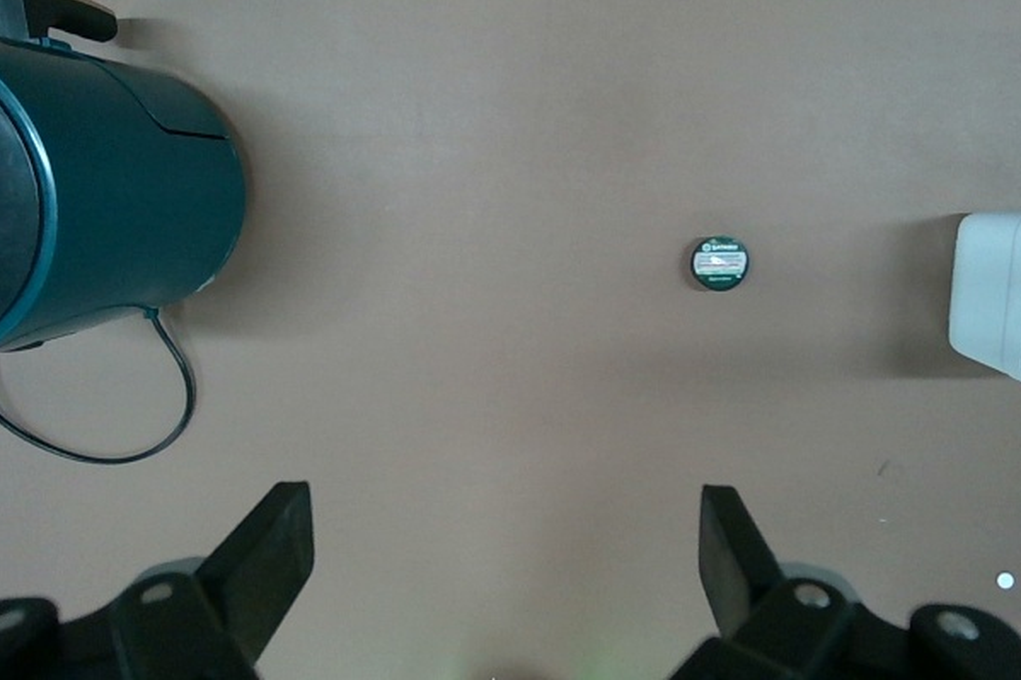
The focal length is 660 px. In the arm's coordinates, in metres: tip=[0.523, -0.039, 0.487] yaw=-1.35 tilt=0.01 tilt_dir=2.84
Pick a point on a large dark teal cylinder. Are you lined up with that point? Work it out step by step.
Large dark teal cylinder: pixel (99, 203)
Going straight down, the gripper lands at: (539, 294)
Error right in the image ≈ -0.284 m
Error up in the image ≈ 0.090 m
Image right, in the arm's axes = (cos(yaw), sin(yaw)) = (cos(-1.35), sin(-1.35)) = (0.219, -0.976)
Image up, in the arm's axes = (-sin(yaw), cos(yaw)) = (0.976, 0.219)
Move = error right × image right + error up × image up = -0.284 × (0.219, -0.976) + 0.090 × (0.976, 0.219) = (0.026, 0.297) m
New position = tip + move = (0.523, -0.039) + (0.026, 0.297) = (0.549, 0.258) m
Length of the move = √(0.026² + 0.297²) = 0.298 m
Lined up (within 0.02 m)? 0.298 ≥ 0.02, so no
